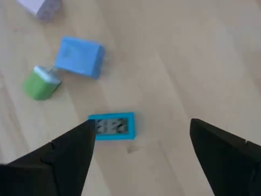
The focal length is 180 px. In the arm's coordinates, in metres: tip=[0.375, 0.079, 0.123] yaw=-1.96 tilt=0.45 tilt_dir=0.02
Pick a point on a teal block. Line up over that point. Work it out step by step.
Teal block: at (111, 126)
Where the gripper would land: (154, 115)
Error right in the image ~ -0.057 m
Error up in the image ~ -0.015 m
Image right, in the arm's axes = (cos(yaw), sin(yaw)) = (cos(-1.96), sin(-1.96)) = (-0.379, -0.925)
Image up, in the arm's axes = (-sin(yaw), cos(yaw)) = (0.925, -0.379)
Move = error right * image right + error up * image up = -0.057 * (-0.379, -0.925) + (-0.015) * (0.925, -0.379) = (0.008, 0.058) m
Goal = tip + move = (0.375, 0.079) + (0.008, 0.058) = (0.383, 0.137) m
Distance to move = sqrt(0.008**2 + 0.058**2) = 0.059 m
Already lined up (within 0.02 m)? 0.059 >= 0.02, so no
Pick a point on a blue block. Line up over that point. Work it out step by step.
Blue block: at (80, 56)
Where the gripper would land: (154, 115)
Error right in the image ~ -0.096 m
Error up in the image ~ 0.078 m
Image right, in the arm's axes = (cos(yaw), sin(yaw)) = (cos(-1.96), sin(-1.96)) = (-0.379, -0.925)
Image up, in the arm's axes = (-sin(yaw), cos(yaw)) = (0.925, -0.379)
Move = error right * image right + error up * image up = -0.096 * (-0.379, -0.925) + 0.078 * (0.925, -0.379) = (0.109, 0.059) m
Goal = tip + move = (0.375, 0.079) + (0.109, 0.059) = (0.484, 0.138) m
Distance to move = sqrt(0.109**2 + 0.059**2) = 0.124 m
Already lined up (within 0.02 m)? 0.124 >= 0.02, so no
